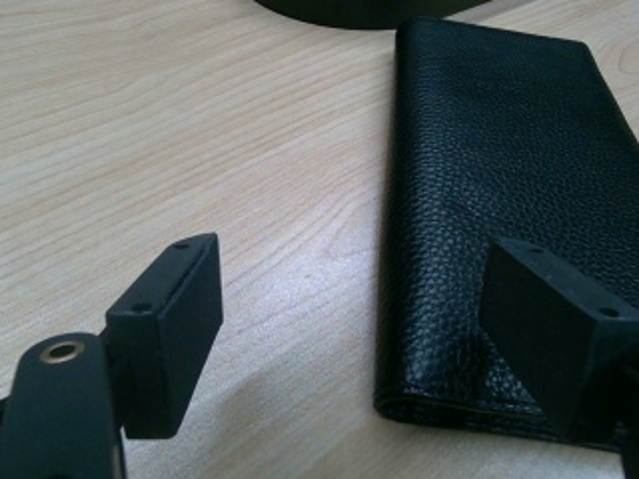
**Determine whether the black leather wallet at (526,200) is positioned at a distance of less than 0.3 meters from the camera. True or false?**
True

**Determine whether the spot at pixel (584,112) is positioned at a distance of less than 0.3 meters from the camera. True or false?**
True

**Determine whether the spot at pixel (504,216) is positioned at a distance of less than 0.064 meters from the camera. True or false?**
False

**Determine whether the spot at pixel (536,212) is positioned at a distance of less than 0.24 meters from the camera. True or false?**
True

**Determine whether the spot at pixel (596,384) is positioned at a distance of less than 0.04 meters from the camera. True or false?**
False

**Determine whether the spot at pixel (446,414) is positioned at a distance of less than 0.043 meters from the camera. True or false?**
False

